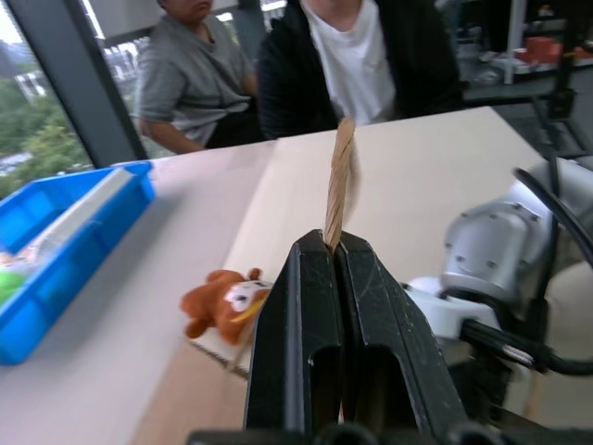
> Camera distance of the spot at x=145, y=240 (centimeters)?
49.0cm
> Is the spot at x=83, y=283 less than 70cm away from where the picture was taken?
yes
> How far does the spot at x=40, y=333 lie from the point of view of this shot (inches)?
14.3in
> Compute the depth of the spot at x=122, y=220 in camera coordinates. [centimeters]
50.5cm
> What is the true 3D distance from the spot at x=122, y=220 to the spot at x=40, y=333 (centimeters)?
18.3cm
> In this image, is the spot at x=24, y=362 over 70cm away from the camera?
no
